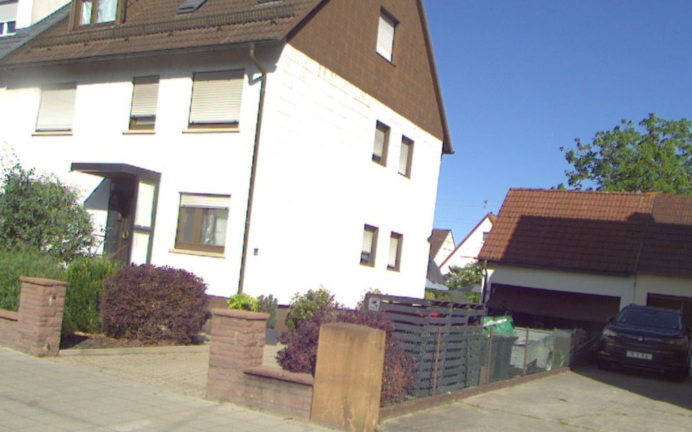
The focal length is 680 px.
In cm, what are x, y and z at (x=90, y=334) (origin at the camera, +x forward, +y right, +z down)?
(1098, -418, 186)

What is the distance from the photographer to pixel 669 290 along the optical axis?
22252 millimetres

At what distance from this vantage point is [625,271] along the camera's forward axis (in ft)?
74.0

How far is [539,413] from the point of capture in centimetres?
873

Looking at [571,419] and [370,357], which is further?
[571,419]

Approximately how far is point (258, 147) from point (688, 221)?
16.4 m

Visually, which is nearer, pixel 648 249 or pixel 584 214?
pixel 648 249

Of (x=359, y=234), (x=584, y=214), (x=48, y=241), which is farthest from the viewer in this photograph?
(x=584, y=214)

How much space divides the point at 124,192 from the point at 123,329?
6.79 m

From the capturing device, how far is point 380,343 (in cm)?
637

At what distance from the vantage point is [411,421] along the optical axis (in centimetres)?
725

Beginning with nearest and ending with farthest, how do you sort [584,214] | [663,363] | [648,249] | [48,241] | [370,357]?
1. [370,357]
2. [48,241]
3. [663,363]
4. [648,249]
5. [584,214]

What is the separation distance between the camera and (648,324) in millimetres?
17748

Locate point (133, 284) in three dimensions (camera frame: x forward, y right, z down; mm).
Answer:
(10575, -3324, 1036)

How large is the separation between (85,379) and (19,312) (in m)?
3.97

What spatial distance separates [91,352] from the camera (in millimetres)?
9422

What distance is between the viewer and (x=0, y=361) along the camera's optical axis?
26.5 feet

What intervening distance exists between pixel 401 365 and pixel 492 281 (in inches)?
719

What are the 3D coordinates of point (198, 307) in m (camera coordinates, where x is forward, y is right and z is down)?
(11.48, -2.51, 1.50)

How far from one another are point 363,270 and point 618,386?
735 cm

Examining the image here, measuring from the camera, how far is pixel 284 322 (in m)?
15.4

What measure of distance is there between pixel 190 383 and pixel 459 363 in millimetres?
3575

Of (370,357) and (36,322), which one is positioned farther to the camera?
(36,322)
